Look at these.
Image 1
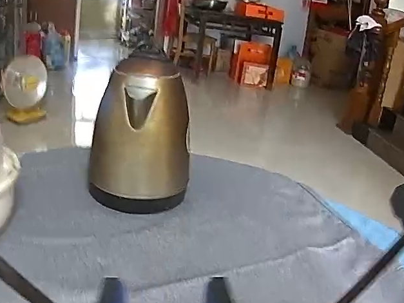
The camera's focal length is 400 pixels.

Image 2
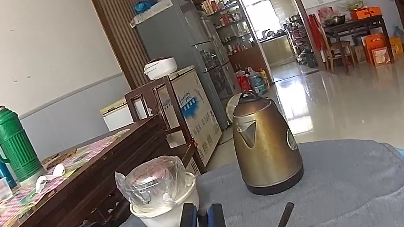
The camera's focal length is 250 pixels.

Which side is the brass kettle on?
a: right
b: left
a
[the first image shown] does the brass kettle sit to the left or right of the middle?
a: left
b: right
a
